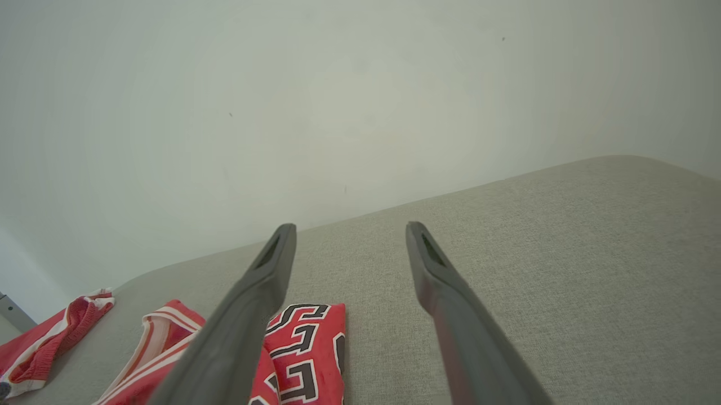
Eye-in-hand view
[request] Find the depth of the garment at column 307, row 342.
[reply] 217 mm
[request] is the camera less than 310 mm away from the spot at column 290, row 142
[reply] no
[request] Is the spot at column 554, row 70 less than 300 mm from the camera?
[reply] no
[request] How far into the scene is the spot at column 528, row 207, counting from the camera?
[reply] 333 mm
[request] Compute the norm of the vector from the spot at column 441, row 78 to the spot at column 99, row 33.
[reply] 739 mm
[request] I need to know which of the spot at column 619, row 310 and the spot at column 441, row 78 is farther from the camera.
[reply] the spot at column 441, row 78
[request] How far is the spot at column 99, row 33 from where the picture was taken?
[reply] 568 mm
